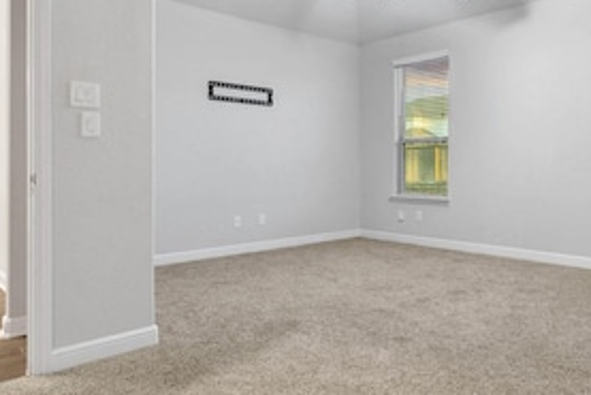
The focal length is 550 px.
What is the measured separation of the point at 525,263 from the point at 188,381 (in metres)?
3.62

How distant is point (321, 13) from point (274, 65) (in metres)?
0.80

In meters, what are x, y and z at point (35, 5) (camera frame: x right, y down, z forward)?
(-1.12, -0.86, 2.64)

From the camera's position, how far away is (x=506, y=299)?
3.73m

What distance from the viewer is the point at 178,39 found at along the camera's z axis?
5618 millimetres

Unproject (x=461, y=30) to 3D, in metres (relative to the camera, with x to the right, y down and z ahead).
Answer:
(1.85, -1.82, 5.67)

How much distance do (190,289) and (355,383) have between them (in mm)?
2292

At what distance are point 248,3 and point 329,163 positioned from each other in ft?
6.97

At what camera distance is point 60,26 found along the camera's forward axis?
2.70 m

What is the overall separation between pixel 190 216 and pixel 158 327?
247cm

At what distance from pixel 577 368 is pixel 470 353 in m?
0.52

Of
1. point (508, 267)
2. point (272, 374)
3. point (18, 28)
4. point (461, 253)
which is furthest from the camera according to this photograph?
point (461, 253)

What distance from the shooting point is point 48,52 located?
266cm

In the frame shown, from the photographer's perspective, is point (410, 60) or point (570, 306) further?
point (410, 60)

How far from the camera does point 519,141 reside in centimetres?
518

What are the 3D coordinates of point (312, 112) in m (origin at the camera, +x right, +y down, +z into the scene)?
(0.27, -1.05, 6.67)

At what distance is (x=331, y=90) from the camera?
22.3 feet

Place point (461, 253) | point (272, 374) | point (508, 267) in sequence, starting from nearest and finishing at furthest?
point (272, 374) → point (508, 267) → point (461, 253)

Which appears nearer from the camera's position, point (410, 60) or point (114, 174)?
point (114, 174)

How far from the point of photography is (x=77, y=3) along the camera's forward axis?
2.75m

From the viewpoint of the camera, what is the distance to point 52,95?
269cm

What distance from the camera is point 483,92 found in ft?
18.1

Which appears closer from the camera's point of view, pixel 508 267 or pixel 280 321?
pixel 280 321
